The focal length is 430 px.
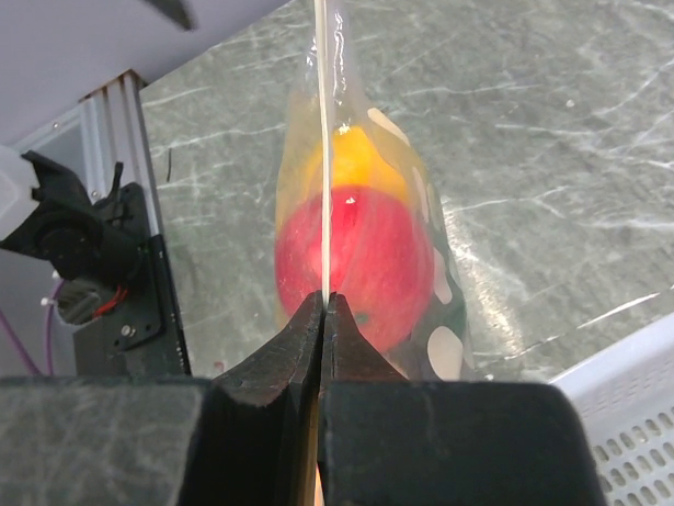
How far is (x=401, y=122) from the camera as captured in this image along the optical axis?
439mm

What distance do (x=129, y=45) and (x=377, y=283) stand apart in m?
0.584

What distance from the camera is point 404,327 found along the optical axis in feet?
0.598

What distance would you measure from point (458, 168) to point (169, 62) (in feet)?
1.521

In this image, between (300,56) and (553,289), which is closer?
(553,289)

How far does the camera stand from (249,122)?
1.667 feet

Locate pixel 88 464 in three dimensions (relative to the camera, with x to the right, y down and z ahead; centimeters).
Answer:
(-1.8, 1.5, 3.0)

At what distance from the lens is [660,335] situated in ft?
0.721

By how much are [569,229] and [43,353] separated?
55.7 centimetres

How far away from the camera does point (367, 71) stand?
476mm

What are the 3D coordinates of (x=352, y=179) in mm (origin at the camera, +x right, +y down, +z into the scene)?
(7, -33, 196)

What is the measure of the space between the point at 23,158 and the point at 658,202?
523 millimetres

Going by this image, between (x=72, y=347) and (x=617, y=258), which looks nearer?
(x=617, y=258)

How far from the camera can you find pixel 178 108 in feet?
1.828

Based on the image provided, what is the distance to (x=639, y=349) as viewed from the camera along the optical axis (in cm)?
22.0

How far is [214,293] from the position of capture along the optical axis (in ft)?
1.456

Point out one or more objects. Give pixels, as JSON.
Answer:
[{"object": "zip strip", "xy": [324, 155]}]

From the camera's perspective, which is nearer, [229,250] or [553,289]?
[553,289]
